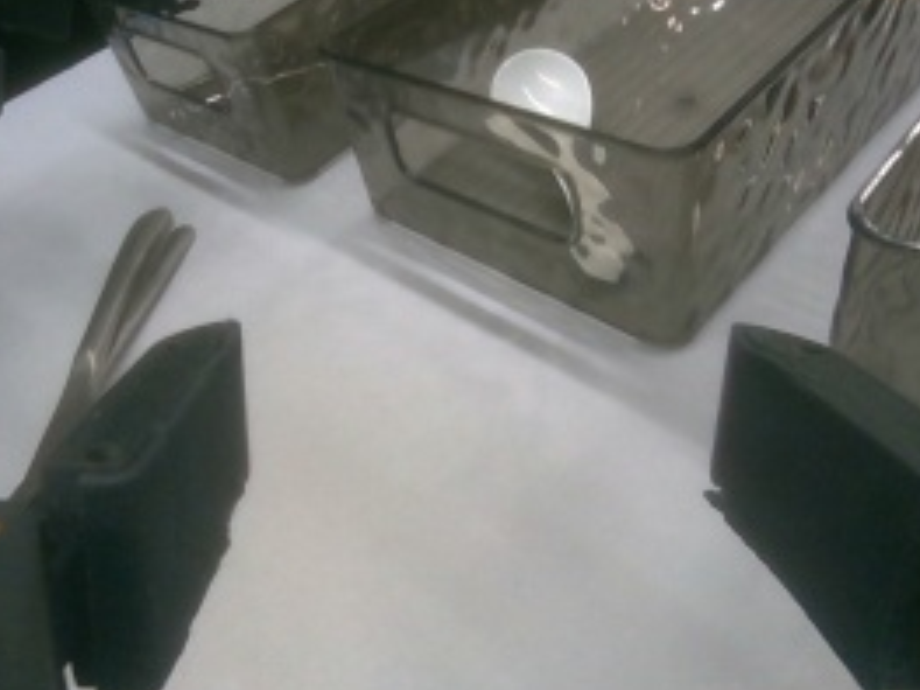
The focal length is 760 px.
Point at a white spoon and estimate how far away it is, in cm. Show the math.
Location: (543, 82)
Endpoints: (499, 67), (589, 95)
Span in pixels = sqrt((589 - 499)^2 + (95 - 67)^2) = 94 px
Real span: about 4.2 cm
Depth = focal length * real span / span in pixels = 760 * 4.2 / 94 = 34.0 cm
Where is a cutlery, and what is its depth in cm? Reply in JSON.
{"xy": [106, 309], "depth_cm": 31.1}
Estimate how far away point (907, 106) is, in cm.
30.1
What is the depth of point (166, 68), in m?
0.375
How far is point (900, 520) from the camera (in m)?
0.068
